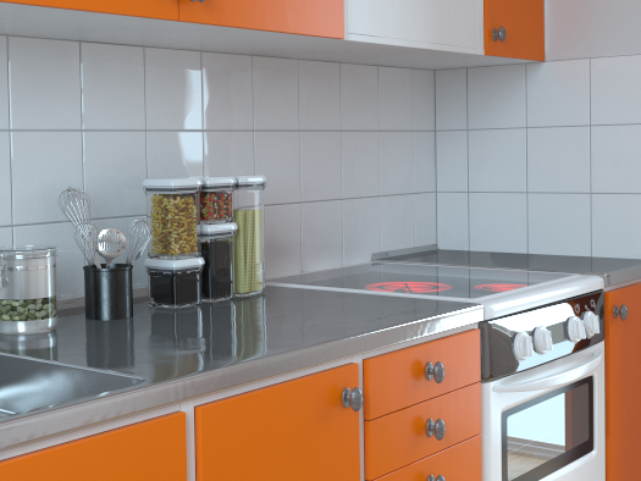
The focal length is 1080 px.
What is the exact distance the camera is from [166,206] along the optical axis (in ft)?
7.04

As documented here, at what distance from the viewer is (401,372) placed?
196 cm

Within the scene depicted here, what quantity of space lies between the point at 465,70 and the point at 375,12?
2.92 ft

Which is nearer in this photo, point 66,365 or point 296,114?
point 66,365

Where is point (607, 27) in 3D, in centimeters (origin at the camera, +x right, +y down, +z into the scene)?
(78, -58, 302)

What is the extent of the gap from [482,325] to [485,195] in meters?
1.11

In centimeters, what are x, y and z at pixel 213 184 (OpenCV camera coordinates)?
(-22, -11, 222)

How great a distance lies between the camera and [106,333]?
186 centimetres

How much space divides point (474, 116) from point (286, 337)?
163cm

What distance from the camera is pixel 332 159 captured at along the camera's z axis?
9.61 feet

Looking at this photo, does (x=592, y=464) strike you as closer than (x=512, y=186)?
Yes

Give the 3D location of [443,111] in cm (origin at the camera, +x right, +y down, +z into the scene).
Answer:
(37, -39, 333)

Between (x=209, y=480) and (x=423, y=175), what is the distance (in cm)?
190

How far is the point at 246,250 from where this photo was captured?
2.32 m

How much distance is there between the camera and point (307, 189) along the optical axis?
2.84 metres

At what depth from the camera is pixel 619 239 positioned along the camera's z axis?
10.0 feet

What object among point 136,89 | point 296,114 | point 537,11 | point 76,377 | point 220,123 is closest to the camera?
point 76,377

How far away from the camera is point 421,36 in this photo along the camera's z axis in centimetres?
261

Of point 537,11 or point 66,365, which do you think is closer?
point 66,365

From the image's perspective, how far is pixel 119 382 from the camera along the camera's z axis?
1.53 metres

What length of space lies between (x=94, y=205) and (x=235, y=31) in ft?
1.56

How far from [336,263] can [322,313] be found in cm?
87

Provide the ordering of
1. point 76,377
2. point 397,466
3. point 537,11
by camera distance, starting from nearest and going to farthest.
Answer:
point 76,377, point 397,466, point 537,11
